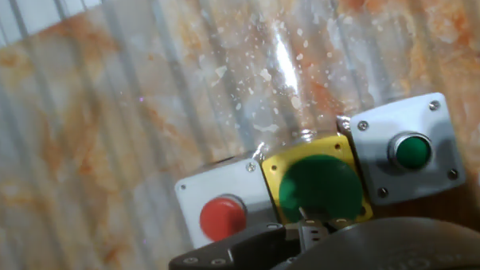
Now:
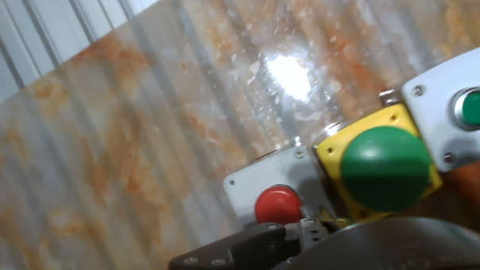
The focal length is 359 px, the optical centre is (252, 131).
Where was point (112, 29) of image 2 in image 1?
[84, 9]
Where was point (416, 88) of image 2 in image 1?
[362, 122]
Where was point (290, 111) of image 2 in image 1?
[249, 120]
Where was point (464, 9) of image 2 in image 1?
[430, 47]
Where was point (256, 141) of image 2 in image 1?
[213, 143]
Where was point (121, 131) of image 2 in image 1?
[80, 112]
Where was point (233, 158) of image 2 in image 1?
[187, 155]
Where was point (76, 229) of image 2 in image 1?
[25, 201]
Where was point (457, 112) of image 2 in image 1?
[395, 152]
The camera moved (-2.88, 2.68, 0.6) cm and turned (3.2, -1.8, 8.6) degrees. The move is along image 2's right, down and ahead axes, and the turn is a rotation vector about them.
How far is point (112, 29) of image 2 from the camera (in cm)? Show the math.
In image 1: (84, 9)
Lens distortion: small
With the camera's turn undone = (84, 9) rotated by (-3.2, 1.8, -8.6) degrees = (86, 57)
Disparity in y = 57 - 29 = 28 px
Pixels from centre = 57 - 131 = -74 px
Depth = (focal length * move down - pixels from centre * move ahead) / disparity = (359 * 2.68 - (-74) * 0.6) / 28 = (962.12 - (-44.4)) / 28 = 1006.52 / 28 = 35.9 cm
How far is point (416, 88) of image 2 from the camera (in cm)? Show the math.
In image 1: (362, 122)
Lens distortion: small
With the camera's turn undone = (362, 122) rotated by (-3.2, 1.8, -8.6) degrees = (373, 125)
Disparity in x = 373 - 416 = -43 px
Pixels from centre = 373 - 252 = 121 px
Depth = (focal length * move right - pixels from centre * move ahead) / disparity = (359 * (-2.88) - 121 * 0.6) / (-43) = (-1033.92 - 72.6) / (-43) = -1106.52 / (-43) = 25.7 cm
